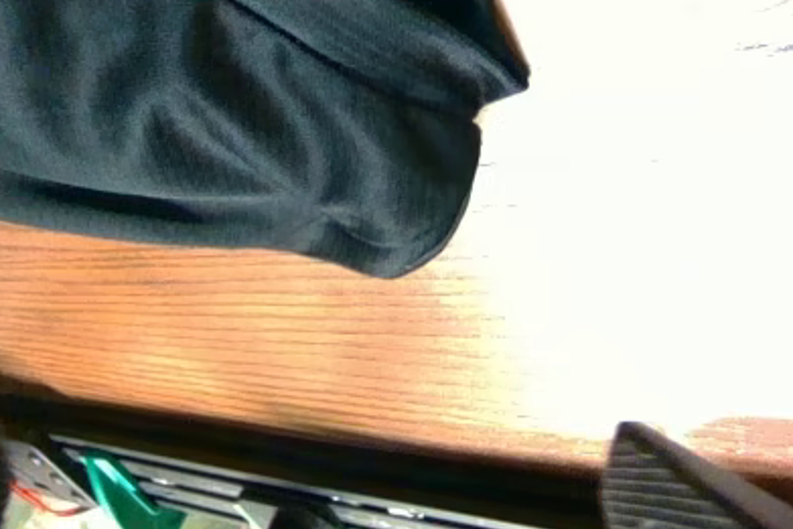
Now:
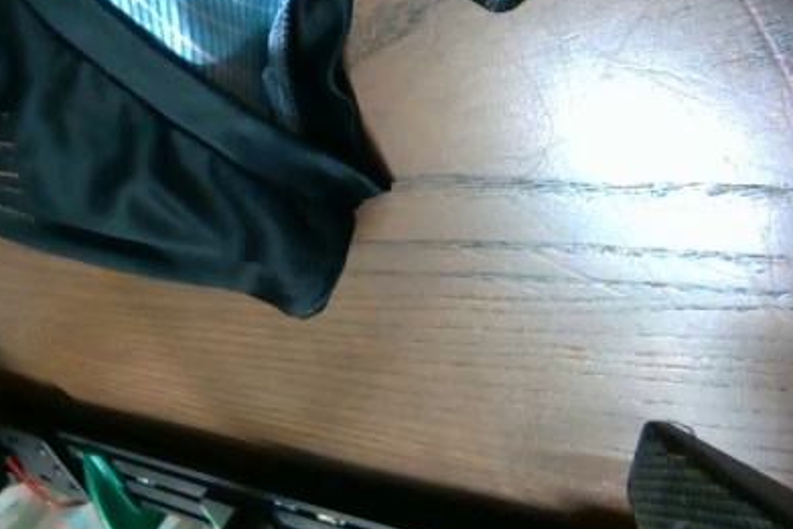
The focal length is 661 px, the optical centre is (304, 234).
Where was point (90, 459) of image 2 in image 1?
[93, 462]
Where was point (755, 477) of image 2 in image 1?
on the gripper
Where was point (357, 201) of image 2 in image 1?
[480, 106]
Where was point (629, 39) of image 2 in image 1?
out of view
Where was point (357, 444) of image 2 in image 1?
[436, 423]
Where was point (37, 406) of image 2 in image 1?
[22, 406]
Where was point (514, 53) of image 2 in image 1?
out of view
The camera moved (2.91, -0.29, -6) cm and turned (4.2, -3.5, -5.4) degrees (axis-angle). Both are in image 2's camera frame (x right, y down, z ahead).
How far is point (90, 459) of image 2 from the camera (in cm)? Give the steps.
In image 1: (93, 462)
Lens distortion: small
With the camera's turn undone = (93, 462) rotated by (-4.2, 3.5, 5.4) degrees = (109, 493)
Shift in y = 493 - 459 = 34 px
Pixels from centre = 493 - 234 = 259 px
Depth = (focal length * move down - pixels from centre * move ahead) / shift = (661 * (-0.29) - 259 * (-6)) / 34 = (-191.69 - (-1554)) / 34 = 1362.31 / 34 = 40.1 cm
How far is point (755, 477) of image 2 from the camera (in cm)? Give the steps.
In image 1: it moves with the camera, so can't triangulate
Depth by eye ~ 7.5 cm
